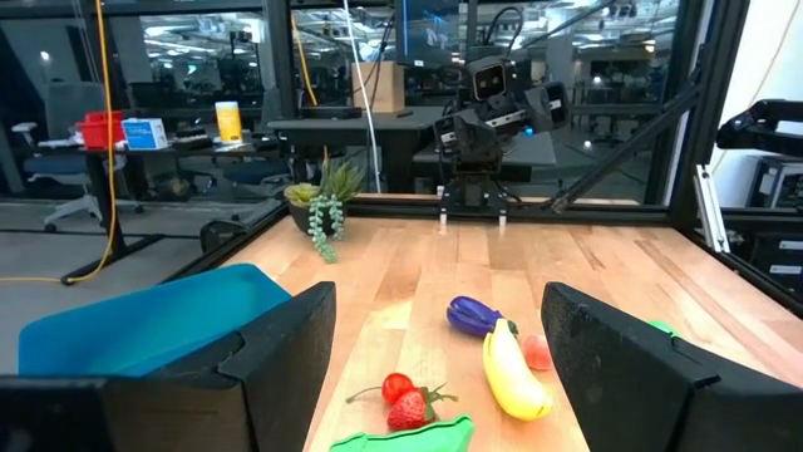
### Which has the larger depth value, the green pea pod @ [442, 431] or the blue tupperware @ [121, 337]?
The blue tupperware

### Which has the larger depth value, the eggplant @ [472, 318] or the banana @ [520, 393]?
The eggplant

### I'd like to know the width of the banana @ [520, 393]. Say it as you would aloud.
Three centimetres

